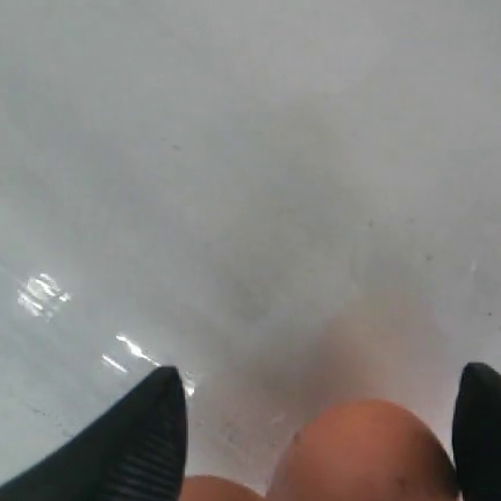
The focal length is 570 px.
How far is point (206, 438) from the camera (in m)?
0.161
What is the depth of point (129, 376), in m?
0.156
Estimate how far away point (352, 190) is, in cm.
11.8
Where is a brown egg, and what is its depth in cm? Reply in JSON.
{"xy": [364, 482], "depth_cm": 10.0}
